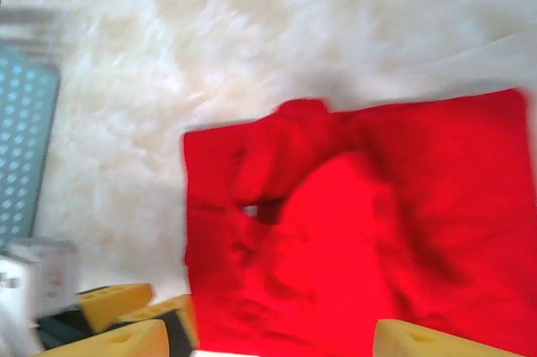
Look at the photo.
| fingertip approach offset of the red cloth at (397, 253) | 12.5 centimeters |
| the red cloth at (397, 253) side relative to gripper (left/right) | right |
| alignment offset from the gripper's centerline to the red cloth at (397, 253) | right by 8.4 centimeters, down by 5.7 centimeters |
